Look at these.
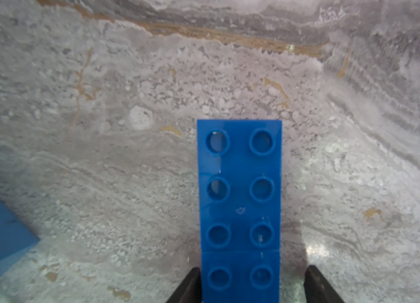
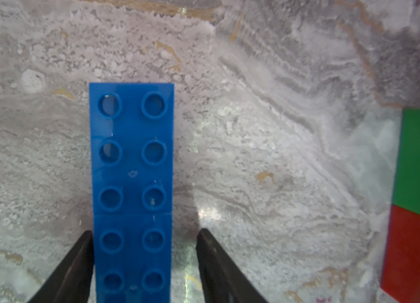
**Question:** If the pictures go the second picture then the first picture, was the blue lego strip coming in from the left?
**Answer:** yes

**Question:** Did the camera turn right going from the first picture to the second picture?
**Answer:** yes

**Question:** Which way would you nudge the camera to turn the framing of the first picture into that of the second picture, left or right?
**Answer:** right

